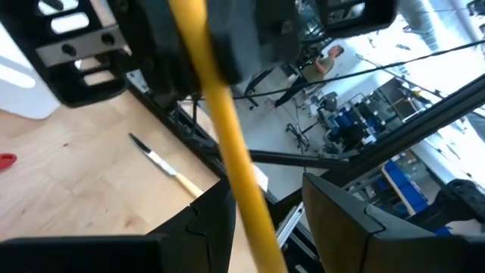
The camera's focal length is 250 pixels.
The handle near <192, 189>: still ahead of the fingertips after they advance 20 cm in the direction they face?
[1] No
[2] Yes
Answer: 2
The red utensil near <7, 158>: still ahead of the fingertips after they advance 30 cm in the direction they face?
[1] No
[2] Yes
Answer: 1
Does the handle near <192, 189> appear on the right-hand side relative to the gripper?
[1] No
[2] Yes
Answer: 1
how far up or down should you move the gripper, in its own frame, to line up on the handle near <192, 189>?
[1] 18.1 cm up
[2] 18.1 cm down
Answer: 2
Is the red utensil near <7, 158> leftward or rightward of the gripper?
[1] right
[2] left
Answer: 2
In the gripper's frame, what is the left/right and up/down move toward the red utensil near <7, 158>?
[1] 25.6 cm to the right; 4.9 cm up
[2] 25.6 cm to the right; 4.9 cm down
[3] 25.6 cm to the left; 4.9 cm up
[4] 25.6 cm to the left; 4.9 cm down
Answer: 4
